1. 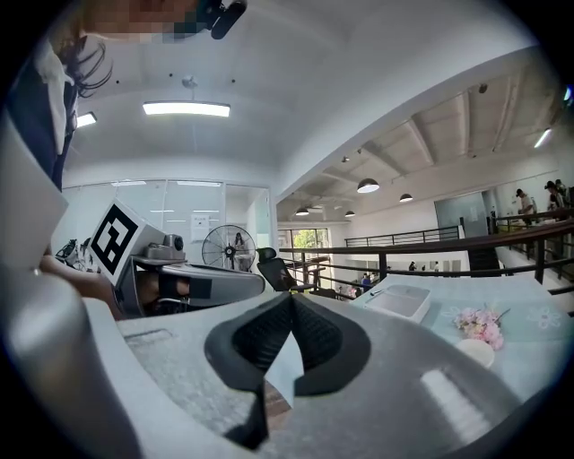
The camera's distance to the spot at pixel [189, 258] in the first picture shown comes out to 6.9 feet.
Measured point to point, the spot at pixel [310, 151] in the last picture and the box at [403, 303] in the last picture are 7.4 feet apart.
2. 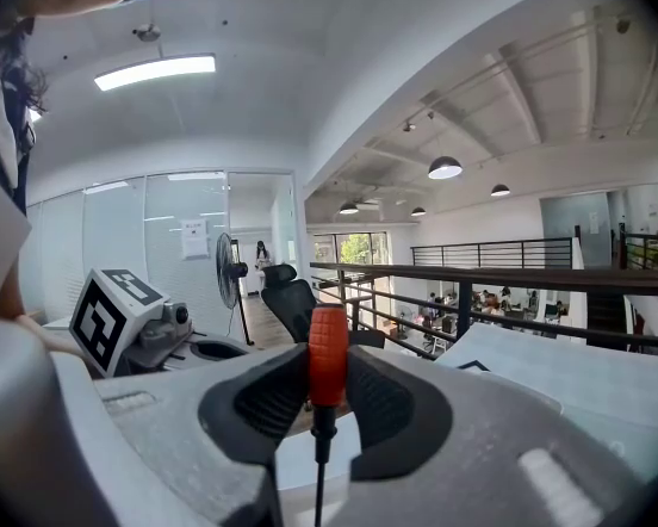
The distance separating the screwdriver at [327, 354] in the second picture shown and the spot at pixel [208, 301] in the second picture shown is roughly 8.6 feet.
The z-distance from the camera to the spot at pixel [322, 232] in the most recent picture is 18.9 feet.
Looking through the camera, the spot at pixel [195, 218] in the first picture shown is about 7.5 feet away.
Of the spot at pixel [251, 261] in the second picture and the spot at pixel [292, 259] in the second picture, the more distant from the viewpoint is the spot at pixel [251, 261] in the second picture.
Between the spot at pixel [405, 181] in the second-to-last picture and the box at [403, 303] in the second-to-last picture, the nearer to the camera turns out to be the box at [403, 303] in the second-to-last picture.
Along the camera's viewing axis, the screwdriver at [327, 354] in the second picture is 0.3 feet out.
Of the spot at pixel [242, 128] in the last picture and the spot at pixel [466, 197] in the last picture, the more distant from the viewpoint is the spot at pixel [466, 197] in the last picture.
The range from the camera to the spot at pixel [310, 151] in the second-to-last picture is 6.7 feet.
